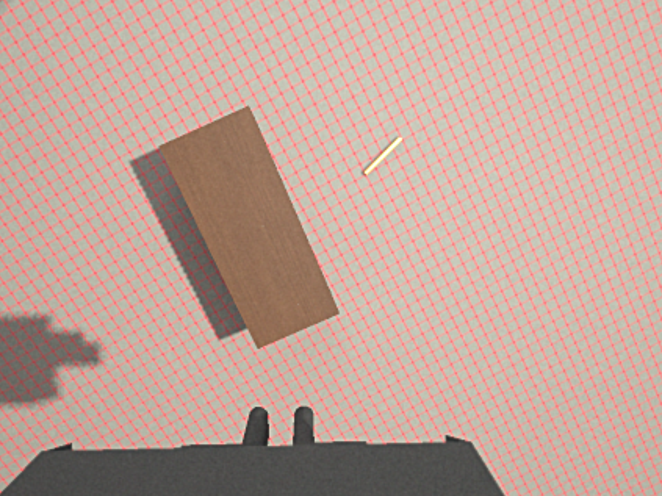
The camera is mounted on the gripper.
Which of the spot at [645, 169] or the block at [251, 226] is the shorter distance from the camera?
Between the spot at [645, 169] and the block at [251, 226], the one closer to the camera is the block at [251, 226].
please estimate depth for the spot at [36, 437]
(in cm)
The estimated depth of the spot at [36, 437] from the camera is 37.2 centimeters.
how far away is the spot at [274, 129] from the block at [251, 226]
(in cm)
The block at [251, 226] and the spot at [274, 129] sit about 8.1 centimeters from each other.
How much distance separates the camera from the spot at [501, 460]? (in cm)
The camera sees the spot at [501, 460] at a depth of 41.3 centimeters.
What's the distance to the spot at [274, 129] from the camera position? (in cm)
The z-distance from the camera to the spot at [274, 129] is 35.5 centimeters.
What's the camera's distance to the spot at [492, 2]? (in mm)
The spot at [492, 2] lies at roughly 357 millimeters from the camera.
